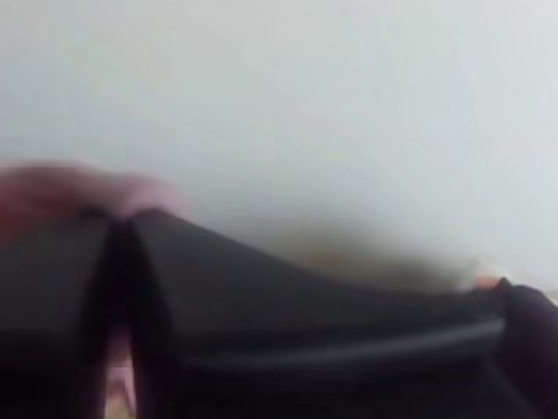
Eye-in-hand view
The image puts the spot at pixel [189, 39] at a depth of 25.0 inches.
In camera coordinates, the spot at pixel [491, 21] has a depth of 23.4 inches.
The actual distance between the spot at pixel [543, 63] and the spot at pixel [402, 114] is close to 8.0 inches.
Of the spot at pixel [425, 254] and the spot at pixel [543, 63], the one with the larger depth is the spot at pixel [425, 254].
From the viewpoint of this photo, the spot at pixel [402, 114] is 26.3 inches away.
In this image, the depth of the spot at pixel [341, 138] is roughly 27.4 inches.
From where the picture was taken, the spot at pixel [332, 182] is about 28.8 inches away.
